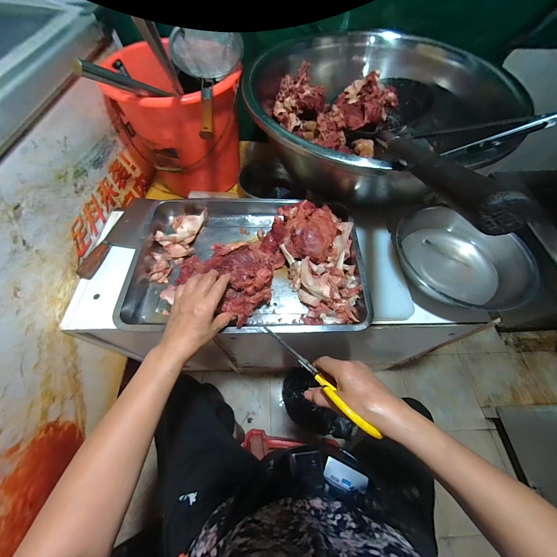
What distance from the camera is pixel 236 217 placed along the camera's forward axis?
631mm

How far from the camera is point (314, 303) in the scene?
48.1 cm

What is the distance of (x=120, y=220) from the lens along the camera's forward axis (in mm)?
661

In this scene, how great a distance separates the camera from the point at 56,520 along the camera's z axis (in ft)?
0.732

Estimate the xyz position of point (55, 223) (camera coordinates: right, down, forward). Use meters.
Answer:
(-0.488, -0.121, 0.514)

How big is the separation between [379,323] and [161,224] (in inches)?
22.71

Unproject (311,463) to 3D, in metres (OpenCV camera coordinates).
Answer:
(0.050, 0.285, 0.362)

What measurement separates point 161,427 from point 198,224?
18.91 inches

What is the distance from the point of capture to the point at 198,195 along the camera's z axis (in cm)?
76.7

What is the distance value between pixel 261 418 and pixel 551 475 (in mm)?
1065

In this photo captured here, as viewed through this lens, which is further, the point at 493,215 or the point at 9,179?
the point at 9,179

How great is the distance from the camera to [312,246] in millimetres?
508

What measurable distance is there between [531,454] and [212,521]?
121.0 centimetres

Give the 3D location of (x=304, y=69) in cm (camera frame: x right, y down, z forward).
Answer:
(7.9, -64.5, 72.3)

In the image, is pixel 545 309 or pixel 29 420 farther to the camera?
pixel 545 309

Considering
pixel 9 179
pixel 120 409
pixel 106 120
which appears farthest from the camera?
pixel 106 120

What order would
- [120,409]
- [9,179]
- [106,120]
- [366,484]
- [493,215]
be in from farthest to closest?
[106,120] → [9,179] → [366,484] → [120,409] → [493,215]

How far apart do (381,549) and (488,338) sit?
54.13 inches

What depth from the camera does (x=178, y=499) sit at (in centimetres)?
42.2

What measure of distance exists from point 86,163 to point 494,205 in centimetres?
82.3

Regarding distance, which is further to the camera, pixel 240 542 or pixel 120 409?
pixel 120 409

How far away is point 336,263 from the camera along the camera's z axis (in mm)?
530

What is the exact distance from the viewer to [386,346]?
1059mm
